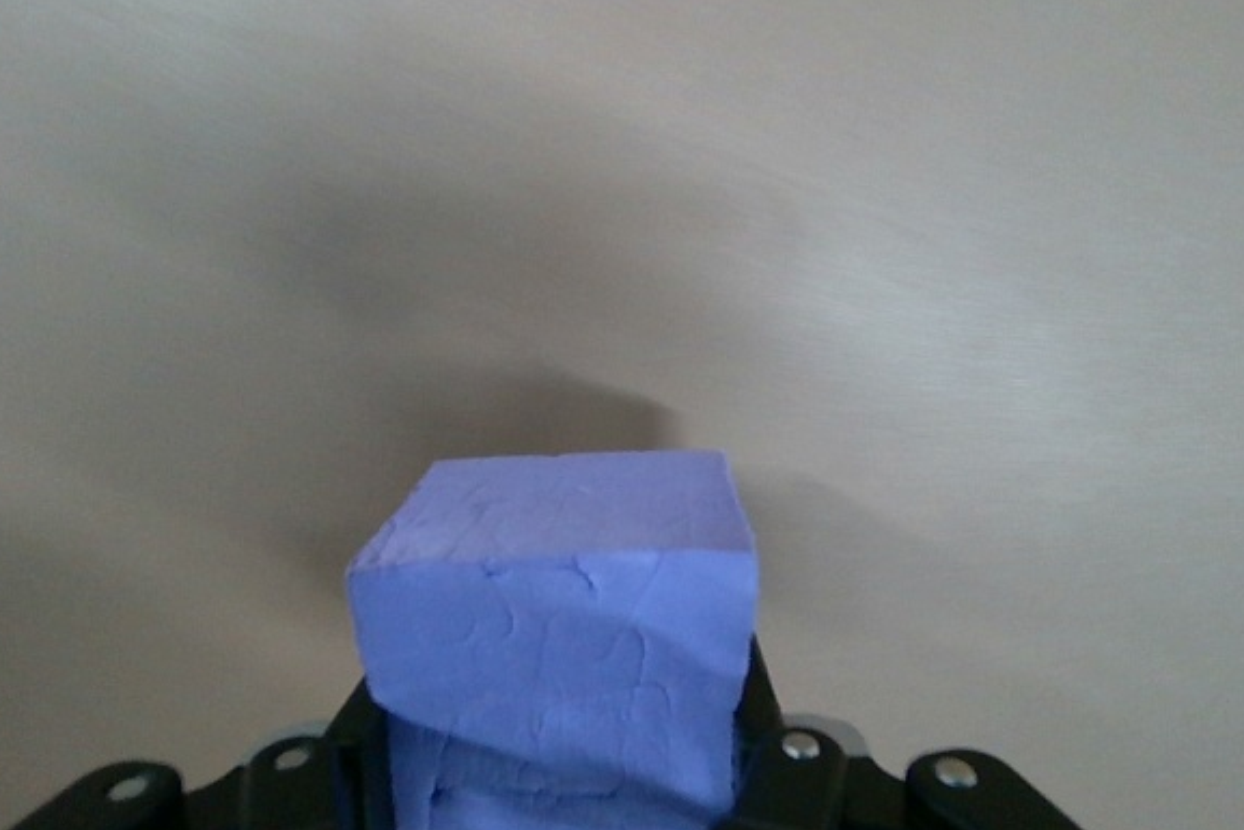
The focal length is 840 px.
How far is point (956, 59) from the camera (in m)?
0.190
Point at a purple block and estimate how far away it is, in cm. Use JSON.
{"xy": [553, 606], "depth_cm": 12.9}
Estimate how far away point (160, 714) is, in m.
0.224
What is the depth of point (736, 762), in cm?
12.4
